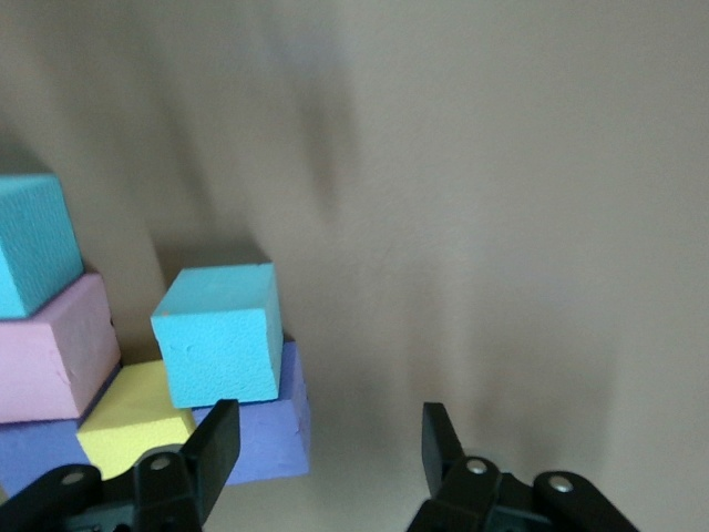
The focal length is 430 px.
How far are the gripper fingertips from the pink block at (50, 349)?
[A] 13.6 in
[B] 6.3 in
[B]
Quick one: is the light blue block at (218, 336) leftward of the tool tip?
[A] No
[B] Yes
[B]
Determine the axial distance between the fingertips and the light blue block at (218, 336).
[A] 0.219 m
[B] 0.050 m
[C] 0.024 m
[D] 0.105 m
[B]
